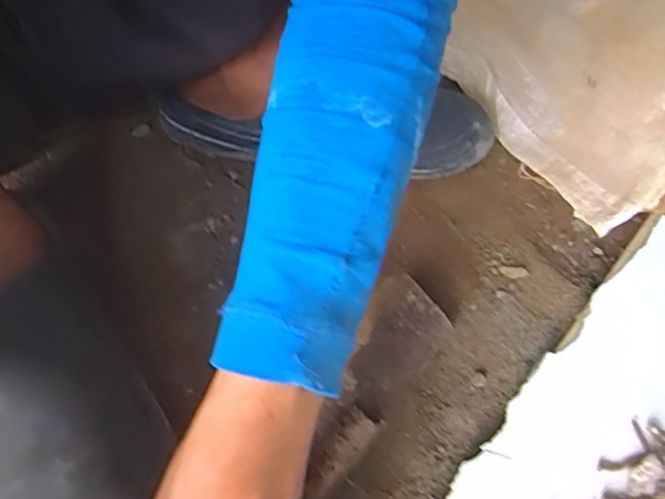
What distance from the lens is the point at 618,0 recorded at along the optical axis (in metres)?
0.46

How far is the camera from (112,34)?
1.056 ft

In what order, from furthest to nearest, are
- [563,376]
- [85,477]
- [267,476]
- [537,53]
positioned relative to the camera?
[537,53] → [563,376] → [85,477] → [267,476]

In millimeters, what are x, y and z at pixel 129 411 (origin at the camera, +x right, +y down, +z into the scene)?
(-112, 91, 328)

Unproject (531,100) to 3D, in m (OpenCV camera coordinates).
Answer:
(0.180, -0.135, 0.471)

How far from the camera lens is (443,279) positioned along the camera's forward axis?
0.39 meters

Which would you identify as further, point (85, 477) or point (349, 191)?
point (85, 477)

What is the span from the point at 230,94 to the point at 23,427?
0.840ft

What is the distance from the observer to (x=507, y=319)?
1.213ft

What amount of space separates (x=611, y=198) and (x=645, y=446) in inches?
7.70

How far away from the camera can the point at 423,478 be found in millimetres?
321

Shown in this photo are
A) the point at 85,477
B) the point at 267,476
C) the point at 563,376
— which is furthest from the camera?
the point at 563,376

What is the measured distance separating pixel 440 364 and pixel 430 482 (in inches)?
2.89

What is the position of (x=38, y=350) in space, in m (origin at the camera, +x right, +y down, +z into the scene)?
(-0.156, 0.054, 0.322)

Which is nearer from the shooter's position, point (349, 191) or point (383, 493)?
point (349, 191)

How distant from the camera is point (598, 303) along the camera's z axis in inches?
13.69

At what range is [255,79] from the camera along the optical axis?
1.375 feet

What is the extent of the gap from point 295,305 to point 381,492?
0.561ft

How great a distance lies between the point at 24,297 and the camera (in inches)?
12.99

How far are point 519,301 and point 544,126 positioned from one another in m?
0.18

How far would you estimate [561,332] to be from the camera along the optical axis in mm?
357

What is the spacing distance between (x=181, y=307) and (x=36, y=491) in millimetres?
132

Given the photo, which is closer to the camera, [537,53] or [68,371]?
[68,371]
